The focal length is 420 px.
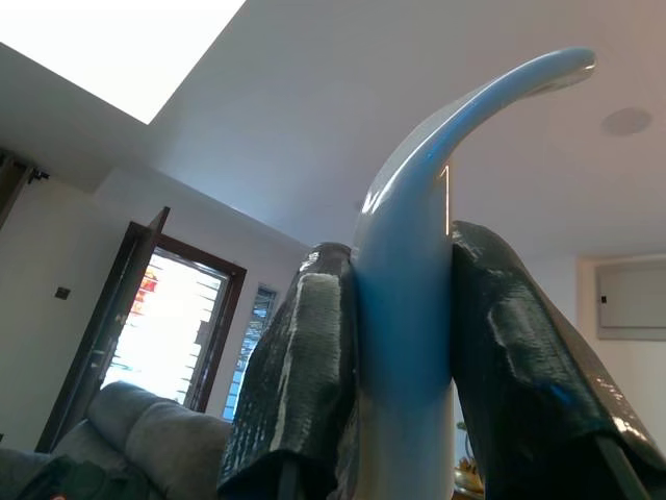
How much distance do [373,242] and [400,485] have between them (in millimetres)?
50

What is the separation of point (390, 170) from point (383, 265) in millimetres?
19

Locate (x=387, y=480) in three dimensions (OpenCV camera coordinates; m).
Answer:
(0.011, 0.048, 0.084)

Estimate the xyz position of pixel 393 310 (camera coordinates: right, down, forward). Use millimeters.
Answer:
(11, 13, 77)

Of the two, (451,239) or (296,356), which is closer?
(296,356)

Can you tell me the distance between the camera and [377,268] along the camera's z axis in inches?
3.02

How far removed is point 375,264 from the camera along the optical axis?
7.7cm

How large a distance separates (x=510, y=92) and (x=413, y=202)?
3.4 centimetres

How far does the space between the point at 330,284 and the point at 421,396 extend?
29mm

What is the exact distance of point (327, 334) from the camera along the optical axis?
0.204 feet

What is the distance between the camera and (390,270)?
7.6 cm

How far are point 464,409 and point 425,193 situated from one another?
0.038 m

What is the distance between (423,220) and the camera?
76mm

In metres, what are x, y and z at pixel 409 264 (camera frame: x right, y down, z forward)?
(0.014, 0.004, 0.076)

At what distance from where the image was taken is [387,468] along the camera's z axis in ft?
0.274

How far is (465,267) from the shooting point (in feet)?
0.252

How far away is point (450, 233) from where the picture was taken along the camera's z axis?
0.081 meters

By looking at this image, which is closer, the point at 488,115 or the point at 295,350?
the point at 295,350

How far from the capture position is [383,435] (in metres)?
0.083

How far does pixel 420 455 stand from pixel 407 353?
0.022 meters
